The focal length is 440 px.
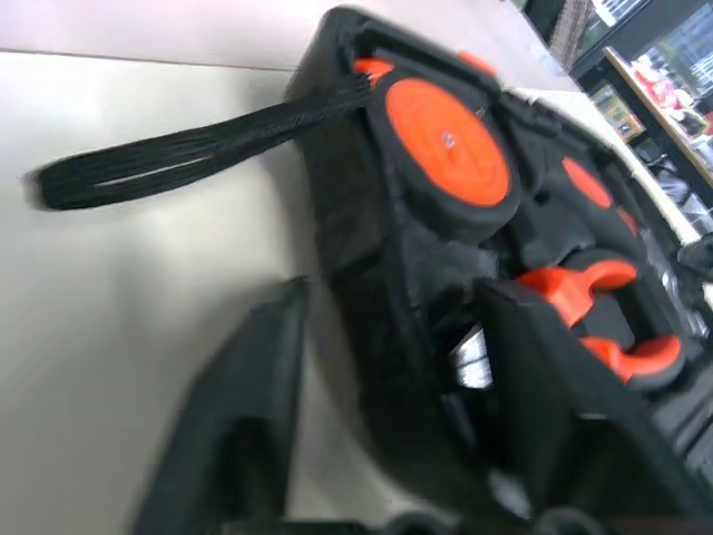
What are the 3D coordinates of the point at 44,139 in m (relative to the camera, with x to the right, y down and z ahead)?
(-0.064, -0.027, 0.089)

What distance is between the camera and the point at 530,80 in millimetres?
427

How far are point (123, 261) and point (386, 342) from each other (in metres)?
0.058

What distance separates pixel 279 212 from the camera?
12.6 centimetres

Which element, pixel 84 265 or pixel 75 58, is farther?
pixel 75 58

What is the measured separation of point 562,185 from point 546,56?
48.0 centimetres

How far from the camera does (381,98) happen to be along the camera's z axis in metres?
0.117

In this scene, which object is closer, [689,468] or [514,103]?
[689,468]

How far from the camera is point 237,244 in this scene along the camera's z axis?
0.361 feet

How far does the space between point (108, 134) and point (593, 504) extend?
0.123 metres

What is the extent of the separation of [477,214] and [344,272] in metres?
0.038

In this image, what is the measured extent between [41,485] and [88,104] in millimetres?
81

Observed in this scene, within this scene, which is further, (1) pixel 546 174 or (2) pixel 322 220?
(1) pixel 546 174

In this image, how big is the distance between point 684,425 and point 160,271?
0.153 meters

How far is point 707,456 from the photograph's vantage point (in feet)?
0.436

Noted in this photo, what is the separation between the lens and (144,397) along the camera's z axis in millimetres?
82

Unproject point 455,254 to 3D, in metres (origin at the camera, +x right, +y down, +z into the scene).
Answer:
(0.026, -0.004, 0.115)

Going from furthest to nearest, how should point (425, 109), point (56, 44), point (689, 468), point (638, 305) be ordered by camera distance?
point (638, 305)
point (425, 109)
point (56, 44)
point (689, 468)

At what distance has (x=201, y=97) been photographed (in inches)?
4.93

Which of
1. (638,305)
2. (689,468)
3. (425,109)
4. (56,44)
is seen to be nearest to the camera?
(689,468)

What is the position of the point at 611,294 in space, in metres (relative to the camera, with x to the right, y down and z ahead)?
(0.091, 0.008, 0.155)

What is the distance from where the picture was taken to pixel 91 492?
2.91 inches

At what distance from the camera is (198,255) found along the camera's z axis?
10.1cm
